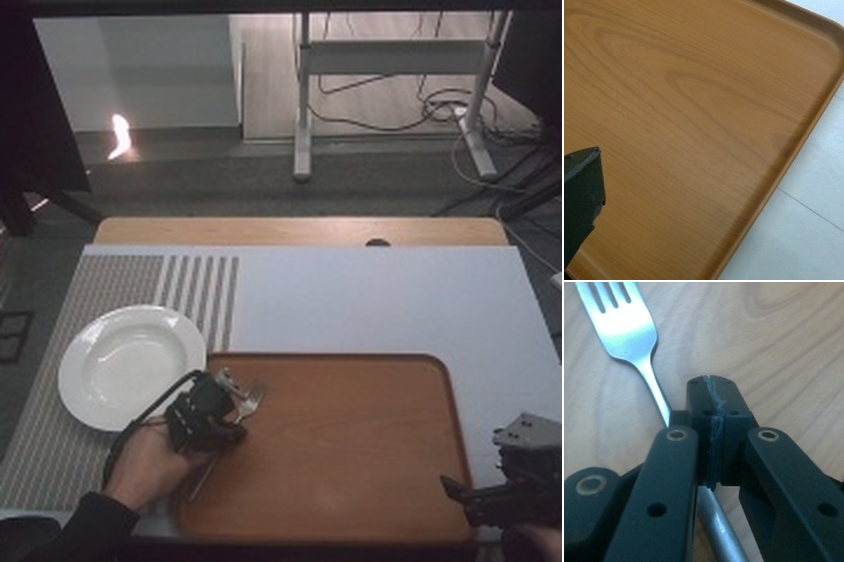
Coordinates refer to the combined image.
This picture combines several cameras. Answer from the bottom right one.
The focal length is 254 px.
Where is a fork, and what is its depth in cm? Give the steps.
Pixel: (631, 335)
Edge pixels: (614, 357), (657, 337)
Size in pixels = sqrt((657 - 614)^2 + (357 - 337)^2) = 47 px
Physical size: about 2.1 cm
Depth = focal length * physical size / size in pixels = 254 * 2.1 / 47 = 11.3 cm
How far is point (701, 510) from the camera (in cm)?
9.8
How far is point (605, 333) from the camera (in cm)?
10.8
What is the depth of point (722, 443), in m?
0.085
